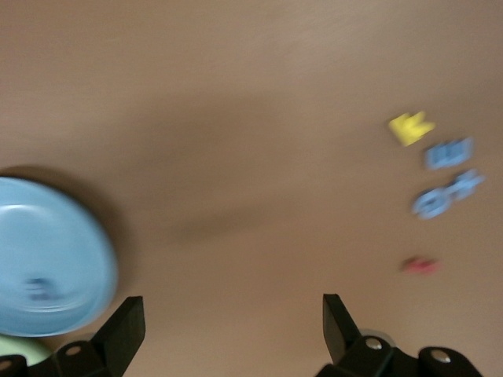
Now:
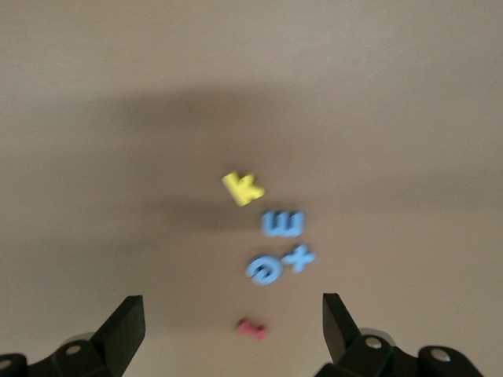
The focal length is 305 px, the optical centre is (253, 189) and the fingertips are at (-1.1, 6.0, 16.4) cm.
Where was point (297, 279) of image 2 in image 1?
[464, 205]
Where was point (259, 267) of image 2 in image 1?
[425, 202]
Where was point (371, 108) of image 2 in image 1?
out of view
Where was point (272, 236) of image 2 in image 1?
[436, 169]
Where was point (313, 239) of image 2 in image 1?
[478, 162]
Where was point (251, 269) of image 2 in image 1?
[416, 205]
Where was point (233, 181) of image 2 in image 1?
[398, 124]
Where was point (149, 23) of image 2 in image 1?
out of view
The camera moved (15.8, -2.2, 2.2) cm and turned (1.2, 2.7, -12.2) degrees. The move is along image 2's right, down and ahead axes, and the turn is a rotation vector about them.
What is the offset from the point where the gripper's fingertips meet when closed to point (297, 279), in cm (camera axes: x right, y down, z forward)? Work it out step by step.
Match in image 1: (464, 205)
Lens distortion: small
Without the rotation = (464, 205) rotated by (-1.2, -2.7, 12.2) degrees = (436, 252)
Parallax in x = 436 - 297 = 139 px
Pixels from centre = 436 - 253 = 183 px
Depth = (focal length × move right - pixels from centre × move ahead) / parallax = (305 × 15.8 - 183 × 2.2) / 139 = (4819 - 402.6) / 139 = 4416.4 / 139 = 31.8 cm
Right of the camera = (x - centre x) × depth / focal length = (297 - 253) × 31.8 / 305 = 4.6 cm
Down from the camera = (y - centre y) × depth / focal length = (279 - 189) × 31.8 / 305 = 9.4 cm
Offset = (right, down, depth) - fingertips = (4.6, 9.4, 31.8) - (-1.1, 6.0, 16.4) = (5.7, 3.4, 15.4) cm
Between the fingers? no
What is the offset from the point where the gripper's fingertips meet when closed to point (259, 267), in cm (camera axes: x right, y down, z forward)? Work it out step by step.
Match in image 1: (425, 202)
Lens distortion: small
Without the rotation = (425, 202) rotated by (-1.2, -2.7, 12.2) degrees = (400, 242)
Parallax in x = 400 - 259 = 141 px
Pixels from centre = 400 - 253 = 147 px
Depth = (focal length × move right - pixels from centre × move ahead) / parallax = (305 × 15.8 - 147 × 2.2) / 141 = (4819 - 323.4) / 141 = 4495.6 / 141 = 31.9 cm
Right of the camera = (x - centre x) × depth / focal length = (259 - 253) × 31.9 / 305 = 0.6 cm
Down from the camera = (y - centre y) × depth / focal length = (267 - 189) × 31.9 / 305 = 8.2 cm
Offset = (right, down, depth) - fingertips = (0.6, 8.2, 31.9) - (-1.1, 6.0, 16.4) = (1.7, 2.2, 15.5) cm
Between the fingers? no
